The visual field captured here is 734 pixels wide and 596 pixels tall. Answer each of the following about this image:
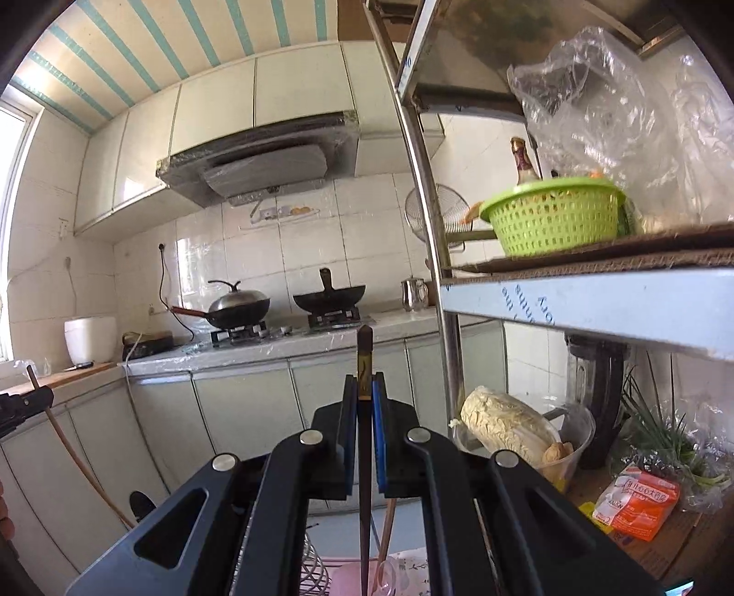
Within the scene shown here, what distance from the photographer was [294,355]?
89.8cm

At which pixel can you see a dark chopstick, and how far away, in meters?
(366,349), 0.123 meters

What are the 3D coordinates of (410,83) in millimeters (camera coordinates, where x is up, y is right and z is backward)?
(397, 78, -365)

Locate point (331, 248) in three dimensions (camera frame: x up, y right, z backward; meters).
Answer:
(0.336, -0.182, -1.452)

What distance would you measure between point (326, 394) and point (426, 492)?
900 millimetres

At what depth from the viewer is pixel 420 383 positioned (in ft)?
3.095

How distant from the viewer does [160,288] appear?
1.366m

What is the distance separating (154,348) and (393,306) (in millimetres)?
1251

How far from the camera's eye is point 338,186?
143.4cm

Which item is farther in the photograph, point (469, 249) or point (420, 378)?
point (469, 249)

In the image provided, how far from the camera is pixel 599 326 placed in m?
0.140

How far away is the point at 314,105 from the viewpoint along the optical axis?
0.998 m

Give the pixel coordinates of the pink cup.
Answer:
[349, 580]

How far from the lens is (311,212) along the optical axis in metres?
1.431

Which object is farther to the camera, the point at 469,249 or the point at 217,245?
the point at 217,245

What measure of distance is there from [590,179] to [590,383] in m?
0.360

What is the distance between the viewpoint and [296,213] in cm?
142.5

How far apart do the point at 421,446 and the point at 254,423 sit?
99.7 cm

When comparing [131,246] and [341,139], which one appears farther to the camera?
[131,246]

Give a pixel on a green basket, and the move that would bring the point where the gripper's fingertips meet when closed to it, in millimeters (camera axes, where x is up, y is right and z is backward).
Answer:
[555, 216], offset (136, 195, -102)

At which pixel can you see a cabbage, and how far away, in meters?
[505, 427], 0.382 meters
